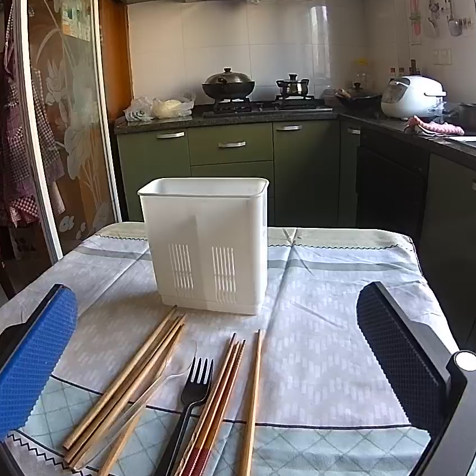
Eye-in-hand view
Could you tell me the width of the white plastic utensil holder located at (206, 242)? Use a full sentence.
Width-wise, the white plastic utensil holder located at (206, 242) comes in at 14.0 cm.
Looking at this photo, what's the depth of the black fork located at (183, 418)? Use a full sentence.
The camera is separated from the black fork located at (183, 418) by 25.8 cm.
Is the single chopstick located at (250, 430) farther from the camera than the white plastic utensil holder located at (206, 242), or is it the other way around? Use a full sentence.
From the camera's viewpoint, the farther of the single chopstick located at (250, 430) and the white plastic utensil holder located at (206, 242) is the white plastic utensil holder.
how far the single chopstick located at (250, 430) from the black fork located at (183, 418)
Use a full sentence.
The Euclidean distance from the single chopstick located at (250, 430) to the black fork located at (183, 418) measures 6.0 cm.
